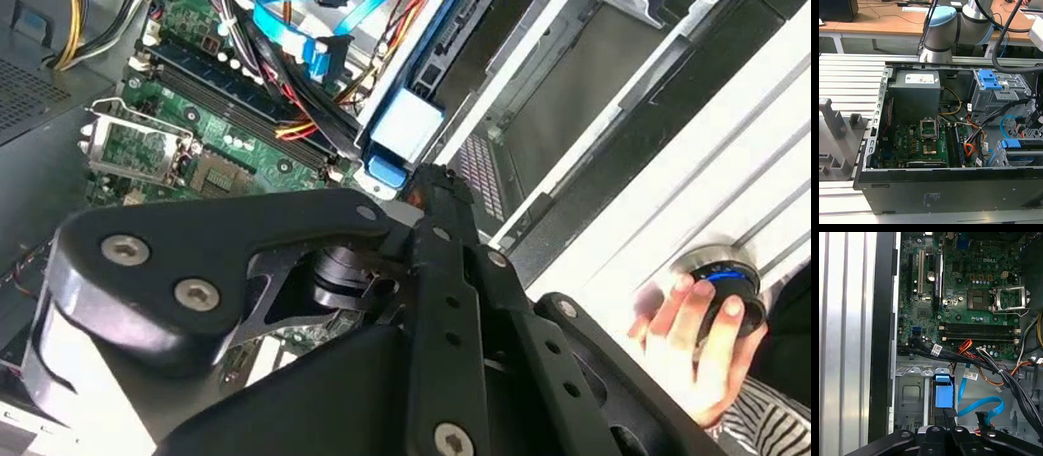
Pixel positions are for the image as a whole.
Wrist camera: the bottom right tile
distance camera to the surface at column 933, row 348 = 0.291 metres
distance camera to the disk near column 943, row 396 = 0.224 metres
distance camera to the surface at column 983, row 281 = 0.373 metres
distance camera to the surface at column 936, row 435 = 0.104 metres
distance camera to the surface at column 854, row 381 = 0.376 metres
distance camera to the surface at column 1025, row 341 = 0.372 metres
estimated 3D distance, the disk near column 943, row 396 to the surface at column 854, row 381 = 0.229 metres
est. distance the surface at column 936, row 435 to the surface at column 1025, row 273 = 0.377 metres
